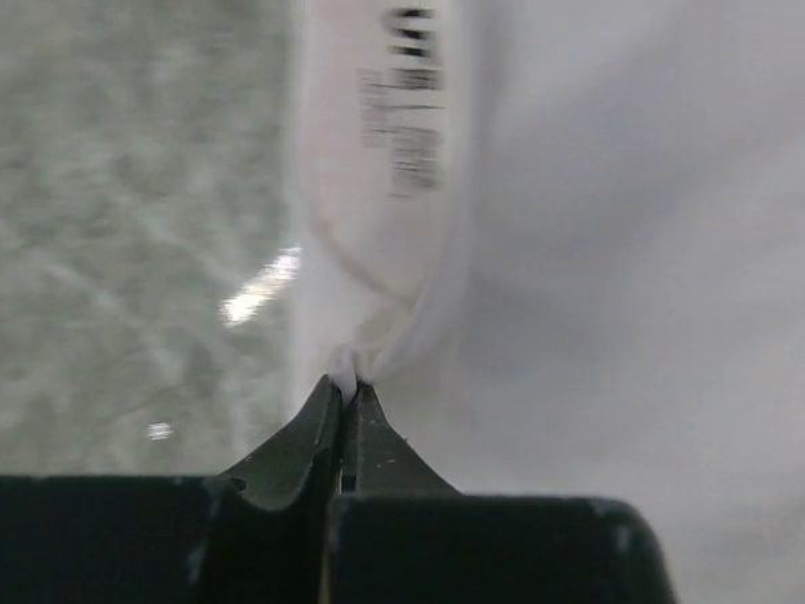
**Sighting down the gripper, is the white cloth at column 614, row 353 within 30 mm of that line? Yes or no?**
no

**How much reach is still needed along the approach axis to get level with the white cloth at column 614, row 353, in millimetres? No need to be exact.**
13 mm

